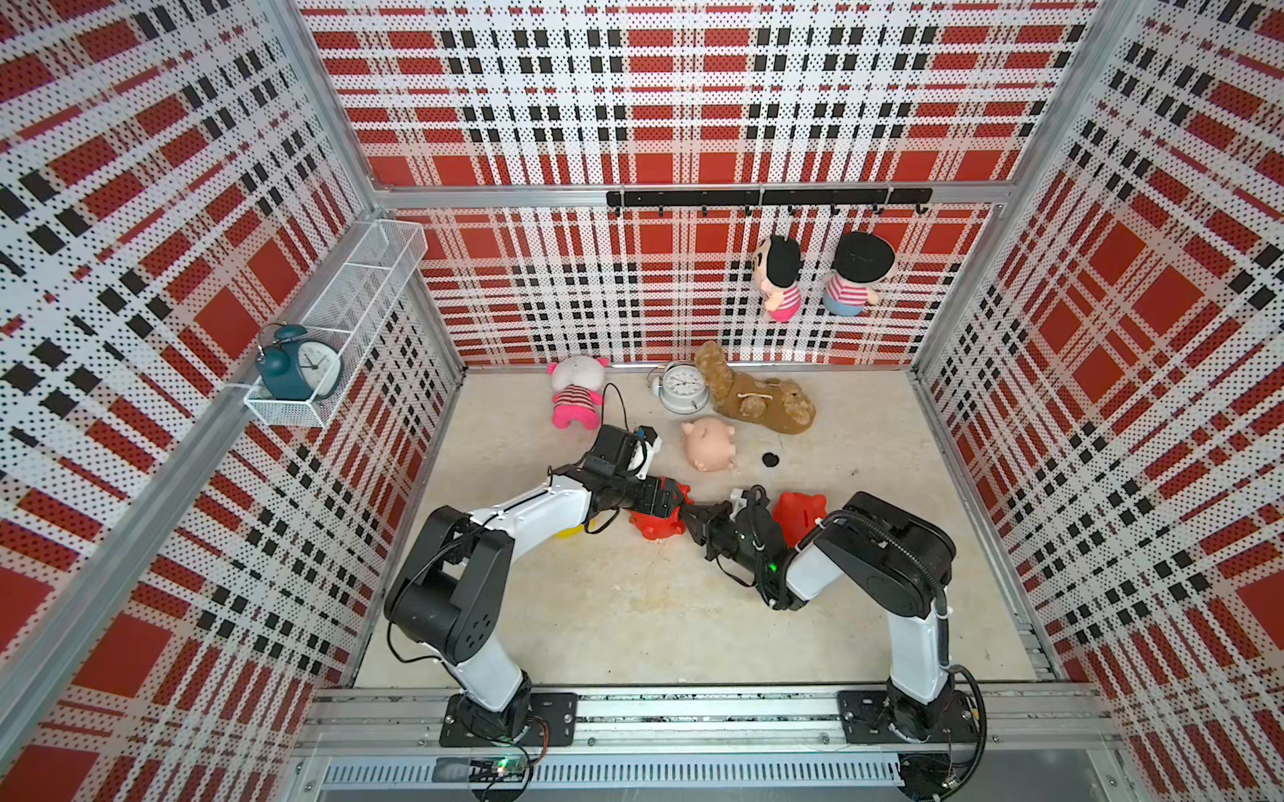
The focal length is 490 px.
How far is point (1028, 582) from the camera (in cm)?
92.4
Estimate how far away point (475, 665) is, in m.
0.55
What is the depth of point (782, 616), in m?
0.85
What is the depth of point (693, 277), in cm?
109.7
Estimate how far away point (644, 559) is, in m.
0.92
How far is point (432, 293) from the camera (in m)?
1.10
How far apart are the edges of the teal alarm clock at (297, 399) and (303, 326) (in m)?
0.10
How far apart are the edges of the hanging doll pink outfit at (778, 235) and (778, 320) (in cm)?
16.6
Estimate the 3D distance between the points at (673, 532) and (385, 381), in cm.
64.6
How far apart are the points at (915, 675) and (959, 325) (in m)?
0.82
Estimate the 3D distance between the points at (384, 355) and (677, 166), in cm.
67.8
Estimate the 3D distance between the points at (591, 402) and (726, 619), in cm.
53.3
